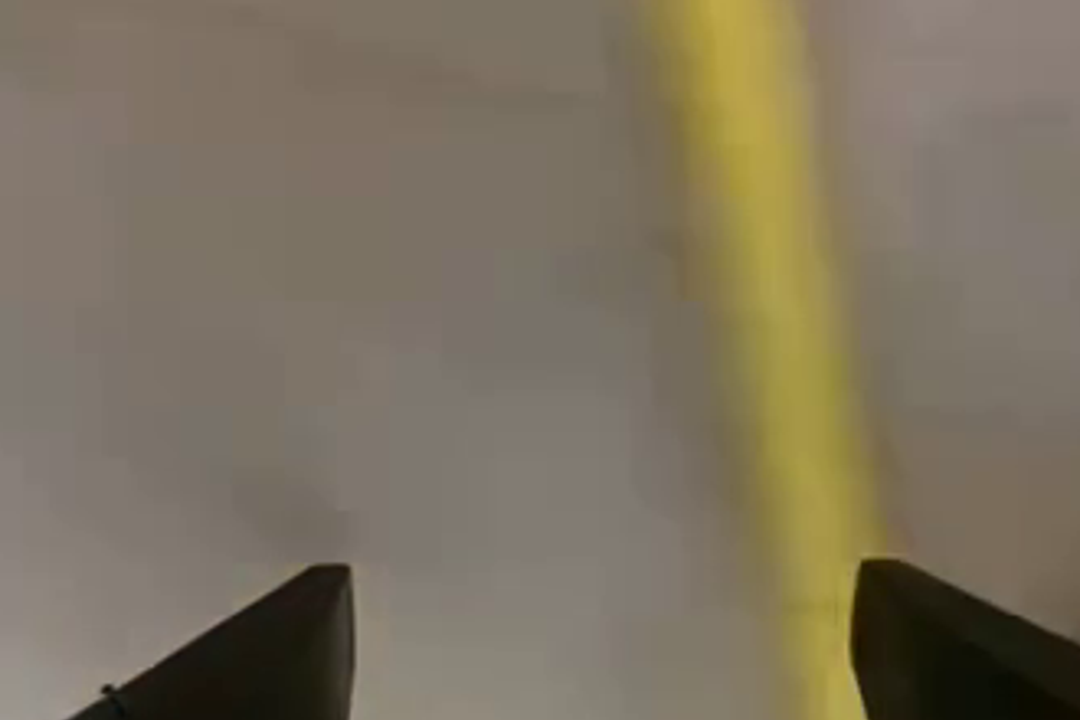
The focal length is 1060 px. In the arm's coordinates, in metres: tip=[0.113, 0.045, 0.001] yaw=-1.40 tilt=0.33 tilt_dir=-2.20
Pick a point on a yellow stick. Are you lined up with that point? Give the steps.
Yellow stick: at (777, 391)
Spot straight below the gripper: (569, 529)
Gap right in the image ≈ 0.023 m
Gap up in the image ≈ 0.014 m
Image right, in the arm's axes = (cos(yaw), sin(yaw)) = (cos(-1.40), sin(-1.40)) = (0.170, -0.985)
Image up, in the arm's axes = (-sin(yaw), cos(yaw)) = (0.985, 0.170)
Move = gap right · image right + gap up · image up = 0.023 · (0.170, -0.985) + 0.014 · (0.985, 0.170) = (0.018, -0.020) m
Target = tip + move = (0.113, 0.045) + (0.018, -0.020) = (0.131, 0.025) m
Distance to move = √(0.018² + (-0.020)²) = 0.027 m
Lined up (within 0.02 m)? 0.027 ≥ 0.02, so no
